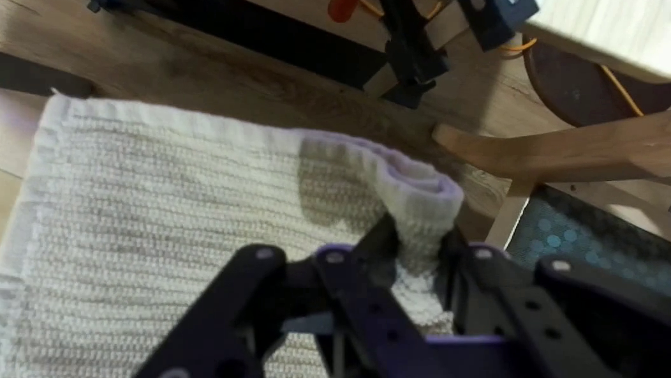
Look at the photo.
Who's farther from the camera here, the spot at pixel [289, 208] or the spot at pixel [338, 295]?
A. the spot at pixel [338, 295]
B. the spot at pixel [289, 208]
B.
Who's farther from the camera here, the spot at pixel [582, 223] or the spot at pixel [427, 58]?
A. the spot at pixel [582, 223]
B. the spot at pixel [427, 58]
A.
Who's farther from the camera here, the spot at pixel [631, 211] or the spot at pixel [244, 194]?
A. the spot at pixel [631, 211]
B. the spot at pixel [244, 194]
A.
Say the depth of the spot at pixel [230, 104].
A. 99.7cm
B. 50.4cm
A.
